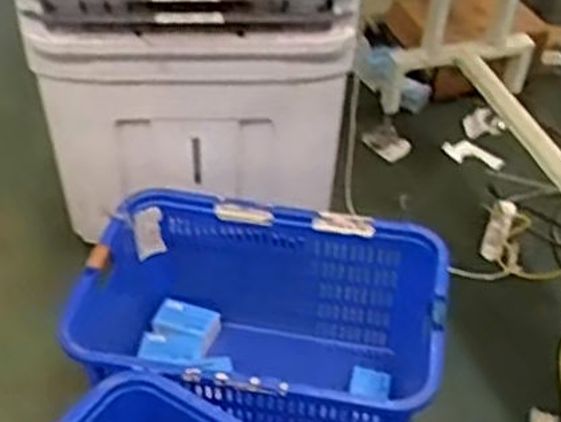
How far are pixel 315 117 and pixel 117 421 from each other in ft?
2.569

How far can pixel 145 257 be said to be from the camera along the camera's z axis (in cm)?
182.7

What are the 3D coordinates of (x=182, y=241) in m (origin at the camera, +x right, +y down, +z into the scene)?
(-0.218, 0.070, 1.812)

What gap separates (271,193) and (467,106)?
83.5cm

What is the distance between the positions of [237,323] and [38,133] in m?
0.725

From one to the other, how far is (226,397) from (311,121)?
2.144 feet

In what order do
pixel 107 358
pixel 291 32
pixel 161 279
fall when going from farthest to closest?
1. pixel 161 279
2. pixel 291 32
3. pixel 107 358

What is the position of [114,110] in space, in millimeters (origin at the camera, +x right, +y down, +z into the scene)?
(-350, -207, 1752)

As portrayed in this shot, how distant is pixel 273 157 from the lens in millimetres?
1848

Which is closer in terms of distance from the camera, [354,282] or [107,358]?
[107,358]

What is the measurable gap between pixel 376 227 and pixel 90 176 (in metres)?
0.647

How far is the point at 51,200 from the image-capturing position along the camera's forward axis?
2063 millimetres

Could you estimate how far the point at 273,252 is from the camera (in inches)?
70.82

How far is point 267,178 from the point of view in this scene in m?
1.877

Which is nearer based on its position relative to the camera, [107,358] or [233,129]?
[107,358]

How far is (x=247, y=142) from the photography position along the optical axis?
1825mm

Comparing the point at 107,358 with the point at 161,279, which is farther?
the point at 161,279

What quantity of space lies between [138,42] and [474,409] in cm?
104.3

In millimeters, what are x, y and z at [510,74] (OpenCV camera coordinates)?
(649, -378, 2378)

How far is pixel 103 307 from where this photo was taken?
154.0 centimetres

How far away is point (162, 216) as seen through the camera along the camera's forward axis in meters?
1.781

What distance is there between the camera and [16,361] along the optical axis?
209.3 centimetres

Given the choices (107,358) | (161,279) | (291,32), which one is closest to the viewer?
(107,358)
